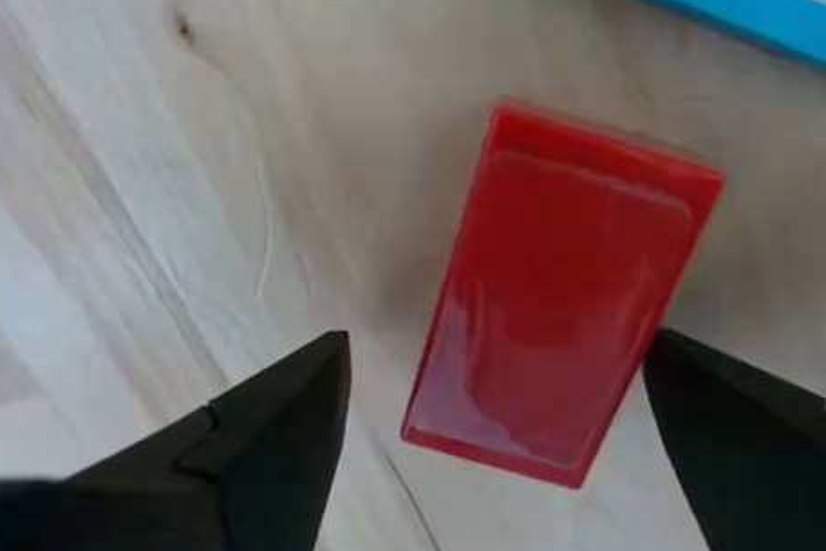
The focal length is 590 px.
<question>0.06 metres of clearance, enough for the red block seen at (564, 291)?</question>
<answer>Yes.</answer>
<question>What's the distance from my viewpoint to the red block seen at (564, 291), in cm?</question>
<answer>9.0 centimetres.</answer>
